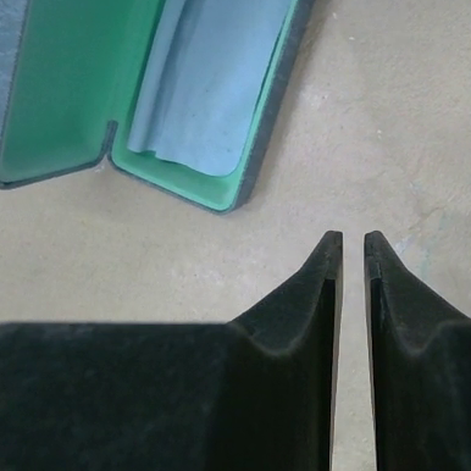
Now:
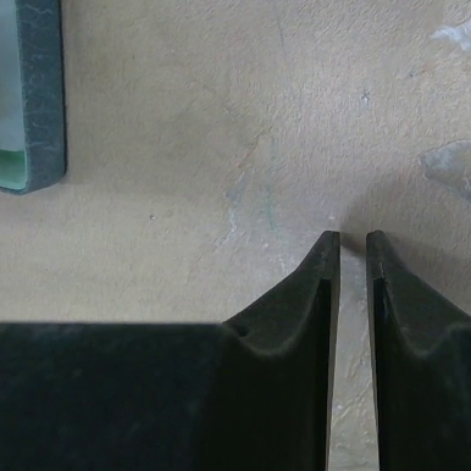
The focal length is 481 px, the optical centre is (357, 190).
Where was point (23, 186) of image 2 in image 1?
[225, 207]
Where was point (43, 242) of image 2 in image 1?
[200, 251]
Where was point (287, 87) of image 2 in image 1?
[467, 180]
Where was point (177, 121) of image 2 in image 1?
[365, 183]
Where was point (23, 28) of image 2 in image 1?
[270, 90]
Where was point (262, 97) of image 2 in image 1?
[445, 182]
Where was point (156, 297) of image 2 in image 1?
hidden
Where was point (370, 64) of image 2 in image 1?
out of view
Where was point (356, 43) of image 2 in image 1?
out of view
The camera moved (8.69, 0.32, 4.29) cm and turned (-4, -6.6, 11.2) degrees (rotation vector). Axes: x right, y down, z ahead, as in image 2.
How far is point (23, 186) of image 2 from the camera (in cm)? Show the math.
In image 1: (225, 207)
Lens distortion: too large to triangulate
Depth by eye: about 16.9 cm
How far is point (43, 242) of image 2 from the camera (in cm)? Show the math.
In image 1: (200, 251)
Lens distortion: small
Corrected for the turn = (200, 251) rotated by (4, 6.6, -11.2) degrees = (271, 239)
Disparity in x = 271 - 43 = 228 px
Pixels from centre = 271 - 357 = -86 px
Depth = (focal length * move right - pixels from centre * move ahead) / disparity = (481 * 8.69 - (-86) * 4.29) / 228 = (4179.89 - (-368.94)) / 228 = 4548.83 / 228 = 20.0 cm
